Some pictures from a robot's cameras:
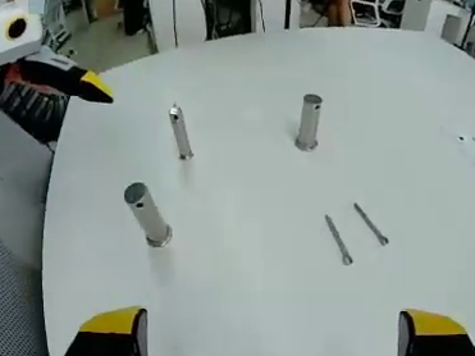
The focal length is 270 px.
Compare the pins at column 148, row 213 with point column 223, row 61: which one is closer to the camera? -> pins at column 148, row 213
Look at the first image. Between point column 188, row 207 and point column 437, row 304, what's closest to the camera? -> point column 437, row 304
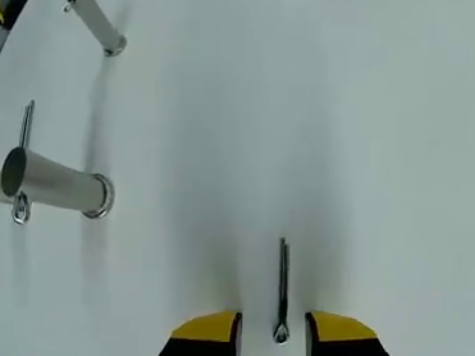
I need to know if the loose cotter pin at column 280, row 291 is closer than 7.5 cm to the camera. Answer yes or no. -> no
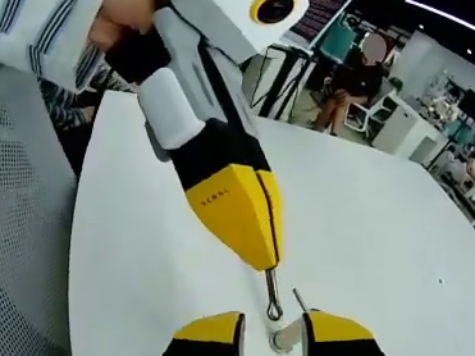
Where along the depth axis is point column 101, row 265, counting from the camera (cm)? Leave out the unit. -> 23.0
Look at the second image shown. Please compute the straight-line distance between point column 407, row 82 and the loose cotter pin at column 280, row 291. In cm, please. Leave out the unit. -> 14.3
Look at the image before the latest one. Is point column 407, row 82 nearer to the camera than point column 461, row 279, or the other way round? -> point column 461, row 279
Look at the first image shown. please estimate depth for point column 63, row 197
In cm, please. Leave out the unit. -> 28.6
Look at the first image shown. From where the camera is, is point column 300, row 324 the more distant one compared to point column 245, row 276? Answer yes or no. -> no
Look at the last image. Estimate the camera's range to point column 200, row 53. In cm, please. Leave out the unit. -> 14.8
